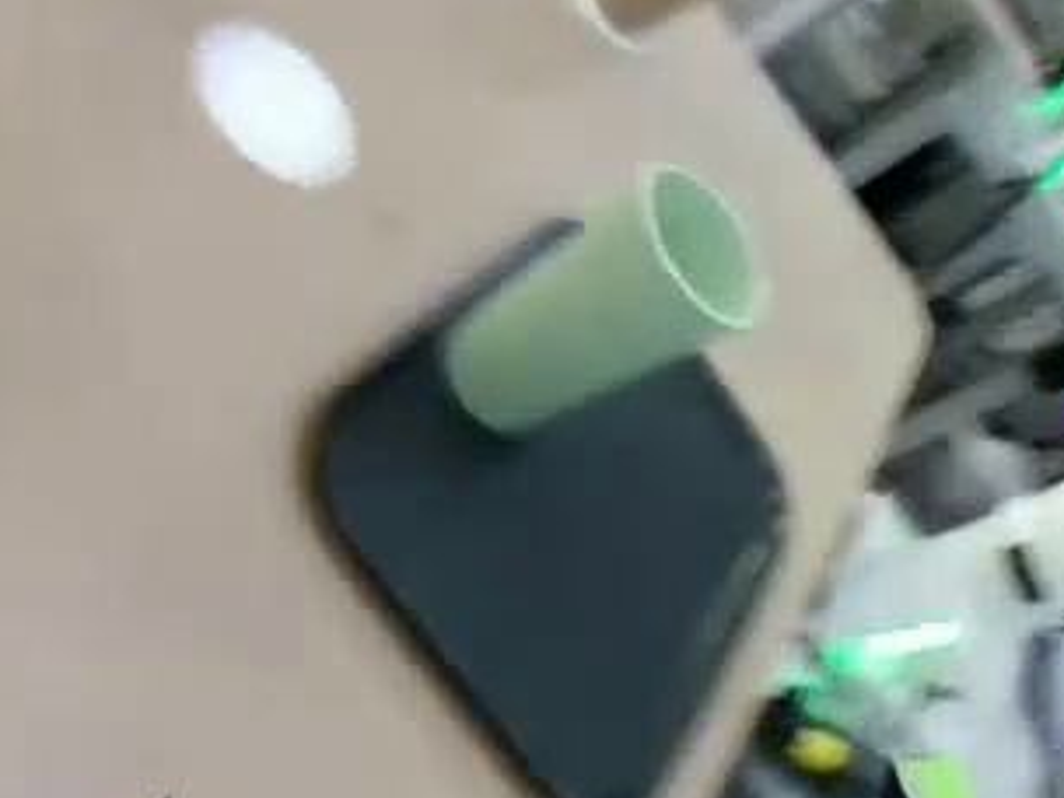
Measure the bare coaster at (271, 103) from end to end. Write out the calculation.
Actual span ~ 11.2 cm
Edge pixels: (202, 32), (345, 175)
Span in pixels = sqrt((345 - 202)**2 + (175 - 32)**2) = 202 px
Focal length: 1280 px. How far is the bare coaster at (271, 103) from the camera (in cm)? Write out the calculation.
Depth = focal length * actual span / span in pixels = 1280 * 11.2 / 202 = 71.0 cm
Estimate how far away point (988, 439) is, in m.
2.932
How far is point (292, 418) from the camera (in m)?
0.598
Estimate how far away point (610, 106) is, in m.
0.933
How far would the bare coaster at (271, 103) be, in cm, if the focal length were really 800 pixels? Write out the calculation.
Depth = focal length * actual span / span in pixels = 800 * 11.2 / 202 = 44.4 cm
